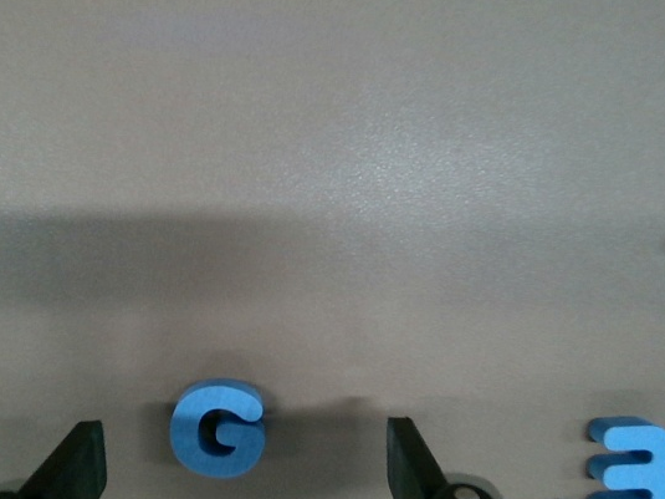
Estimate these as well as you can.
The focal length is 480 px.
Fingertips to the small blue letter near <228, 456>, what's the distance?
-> 0.011 meters
